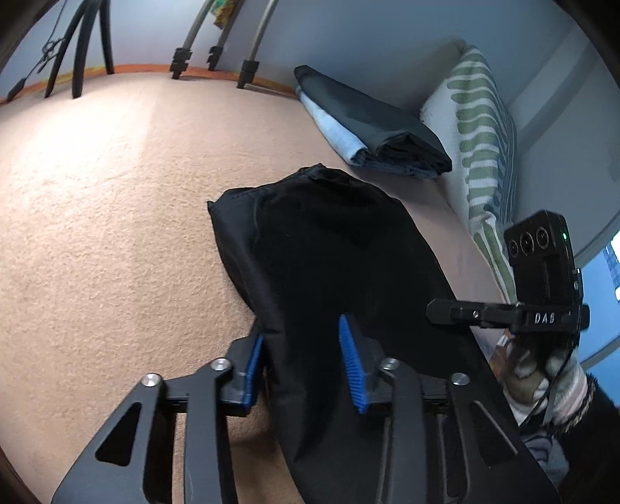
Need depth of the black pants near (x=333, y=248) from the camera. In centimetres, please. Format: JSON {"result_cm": 15.3}
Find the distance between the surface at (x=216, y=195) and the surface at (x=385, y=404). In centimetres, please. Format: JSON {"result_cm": 15.8}
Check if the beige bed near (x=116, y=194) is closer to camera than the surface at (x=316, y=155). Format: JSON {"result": true}
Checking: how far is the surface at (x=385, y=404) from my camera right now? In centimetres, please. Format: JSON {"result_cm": 6.4}
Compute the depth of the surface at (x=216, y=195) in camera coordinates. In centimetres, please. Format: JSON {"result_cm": 15.7}
